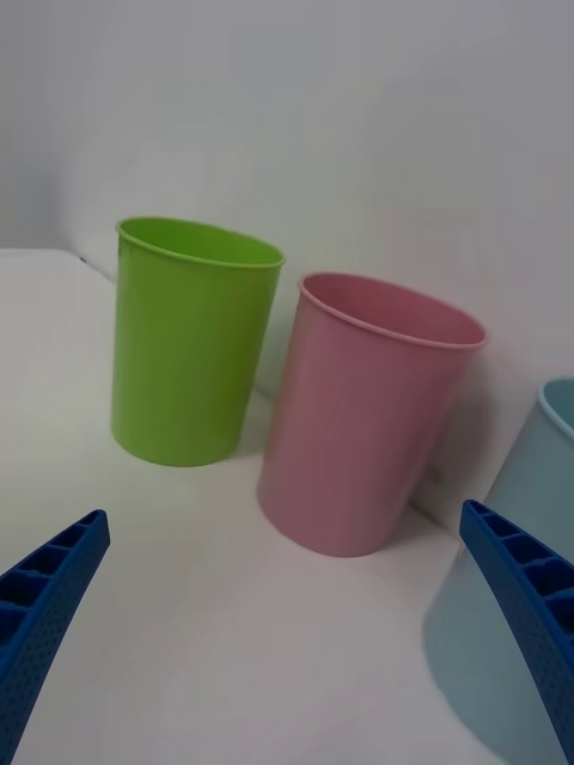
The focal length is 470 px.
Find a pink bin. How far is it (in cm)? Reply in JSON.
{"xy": [365, 412], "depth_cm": 36.1}
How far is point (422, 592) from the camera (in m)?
0.416
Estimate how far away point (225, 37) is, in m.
0.583
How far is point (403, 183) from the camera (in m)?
0.460
